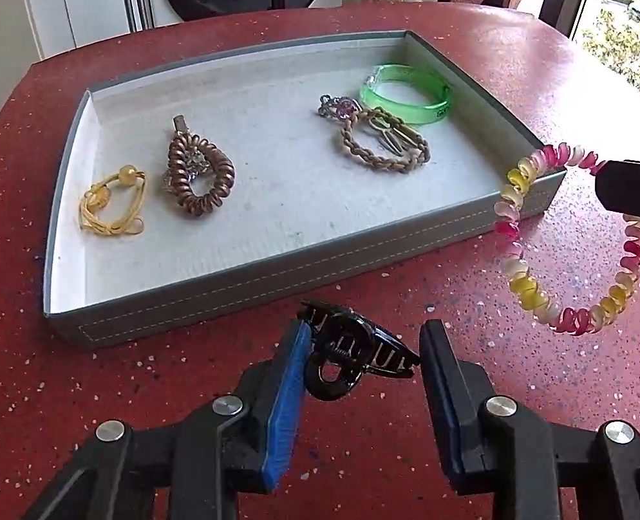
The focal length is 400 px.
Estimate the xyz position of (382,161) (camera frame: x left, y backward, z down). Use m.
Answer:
(-0.038, -0.238, -0.061)

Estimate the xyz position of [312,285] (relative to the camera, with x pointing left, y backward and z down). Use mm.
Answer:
(4, -194, 12)

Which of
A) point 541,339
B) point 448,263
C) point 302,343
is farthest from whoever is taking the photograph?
point 448,263

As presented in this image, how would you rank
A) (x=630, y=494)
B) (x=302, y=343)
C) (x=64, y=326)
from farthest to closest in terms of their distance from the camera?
(x=64, y=326)
(x=302, y=343)
(x=630, y=494)

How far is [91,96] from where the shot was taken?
26.1 centimetres

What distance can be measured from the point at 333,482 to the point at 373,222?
0.137 m

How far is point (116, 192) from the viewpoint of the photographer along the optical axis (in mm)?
234

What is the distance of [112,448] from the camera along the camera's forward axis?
6.8 centimetres

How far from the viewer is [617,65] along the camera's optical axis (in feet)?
9.631

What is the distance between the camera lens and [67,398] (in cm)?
16.0

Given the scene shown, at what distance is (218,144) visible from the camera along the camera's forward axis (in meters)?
0.258

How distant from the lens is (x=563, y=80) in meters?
0.346

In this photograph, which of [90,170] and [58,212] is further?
[90,170]

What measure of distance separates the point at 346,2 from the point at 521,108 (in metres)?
1.110

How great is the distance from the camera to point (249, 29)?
1.293ft

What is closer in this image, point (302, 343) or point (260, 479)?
point (260, 479)

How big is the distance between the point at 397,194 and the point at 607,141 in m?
0.232

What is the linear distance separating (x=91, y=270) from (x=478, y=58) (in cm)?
40.6

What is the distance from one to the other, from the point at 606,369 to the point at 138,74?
0.376 m

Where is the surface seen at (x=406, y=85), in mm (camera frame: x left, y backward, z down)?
(-71, -306, -146)

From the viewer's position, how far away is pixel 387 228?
17.5cm

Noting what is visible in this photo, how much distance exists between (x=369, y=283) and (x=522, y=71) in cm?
32.5

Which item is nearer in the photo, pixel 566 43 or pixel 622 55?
pixel 566 43
